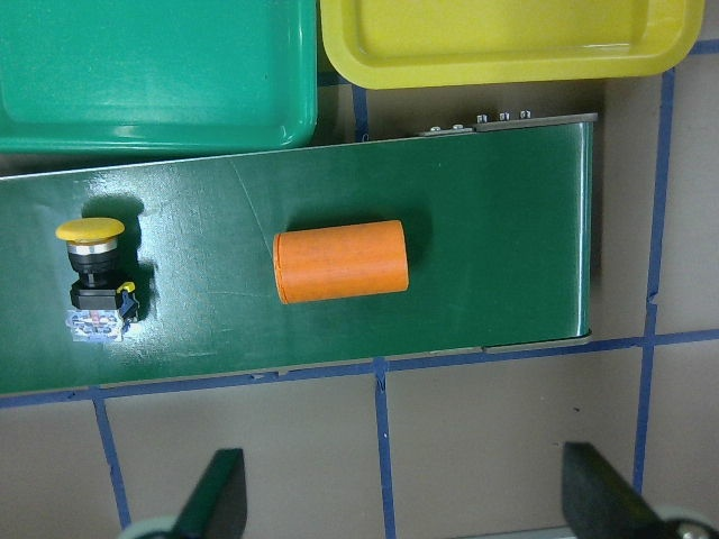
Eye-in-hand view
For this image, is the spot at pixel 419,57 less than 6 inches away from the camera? No.
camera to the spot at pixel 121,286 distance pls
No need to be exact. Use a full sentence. The z-distance from the camera to the spot at pixel 121,286 is 13 inches.
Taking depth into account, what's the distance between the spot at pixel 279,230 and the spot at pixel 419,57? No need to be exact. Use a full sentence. Measured point to point, the spot at pixel 279,230 and the spot at pixel 419,57 are 6 inches apart.
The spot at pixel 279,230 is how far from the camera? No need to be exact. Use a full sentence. Along the camera's viewing axis, the spot at pixel 279,230 is 14 inches out.
